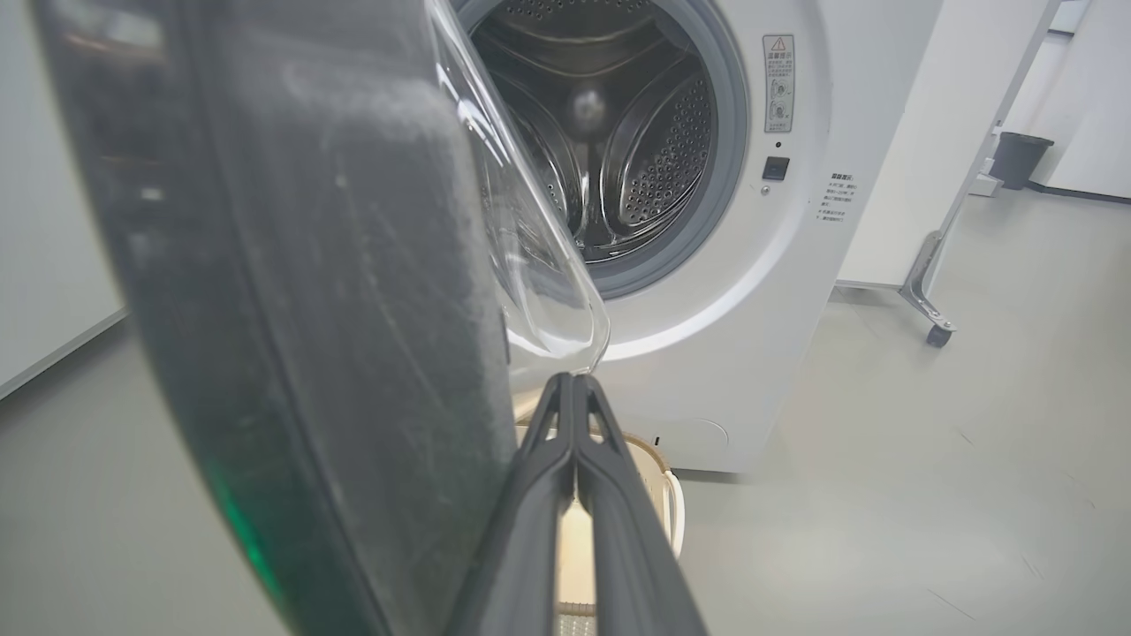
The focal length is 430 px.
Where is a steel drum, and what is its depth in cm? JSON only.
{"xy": [618, 132], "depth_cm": 66.6}
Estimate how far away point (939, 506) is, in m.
0.649
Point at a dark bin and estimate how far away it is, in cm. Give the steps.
Location: (1020, 159)
Opposite edges: (1011, 188), (1028, 135)
Size in the image = sqrt((1028 - 1011)^2 + (188 - 135)^2) = 56 px
True size: about 28.8 cm
Distance = focal length * true size / size in the image = 430 * 28.8 / 56 = 221.1 cm
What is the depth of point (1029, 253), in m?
1.568
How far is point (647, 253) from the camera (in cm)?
48.6
